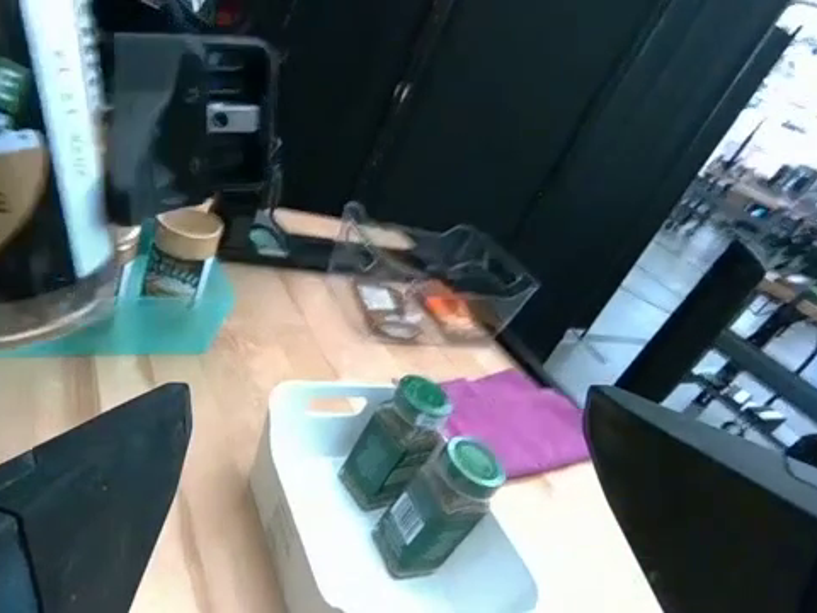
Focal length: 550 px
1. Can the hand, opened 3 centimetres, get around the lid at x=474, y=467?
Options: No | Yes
No
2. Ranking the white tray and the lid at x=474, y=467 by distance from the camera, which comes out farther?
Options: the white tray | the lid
the white tray
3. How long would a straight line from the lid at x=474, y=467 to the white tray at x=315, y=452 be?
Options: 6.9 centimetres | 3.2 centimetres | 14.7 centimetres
14.7 centimetres
